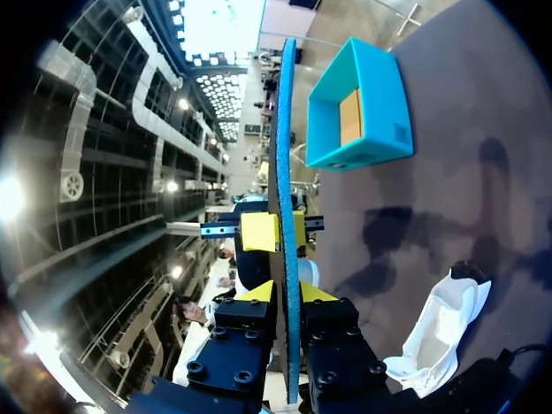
Is it the point at 386,310 or the point at 237,138 that's closer to the camera? Answer in JSON.
=> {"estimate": "point at 386,310"}
How far back from the lens is the point at 134,251? I need it in metres. Roughly is fine. Answer in JSON.
=> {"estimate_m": 3.9}
From where the camera is, is the point at 181,152 the more distant one compared to the point at 354,301? Answer in JSON.
=> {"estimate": true}
Need depth of the point at 397,178 from the camera. I need it in metres. Roughly is fine. Answer in JSON.
=> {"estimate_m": 0.4}
